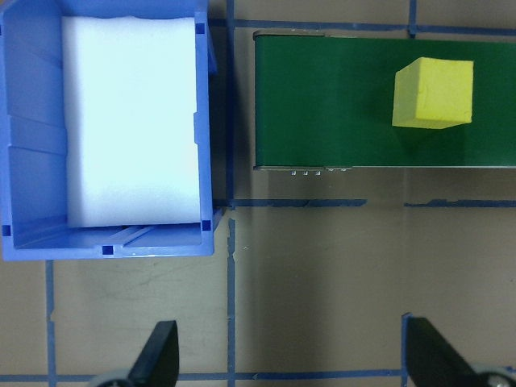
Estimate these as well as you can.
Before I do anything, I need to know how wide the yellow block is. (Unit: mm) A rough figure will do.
~80 millimetres.
